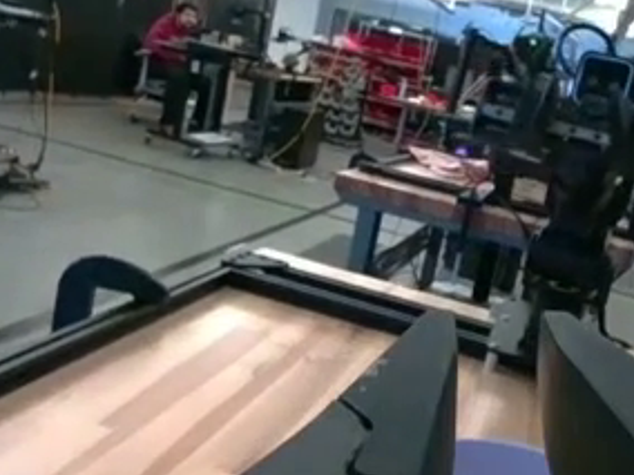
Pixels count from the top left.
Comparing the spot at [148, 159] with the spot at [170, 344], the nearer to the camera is the spot at [170, 344].
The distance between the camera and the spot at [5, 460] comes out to 47.7 cm.
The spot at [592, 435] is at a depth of 7.4 cm.
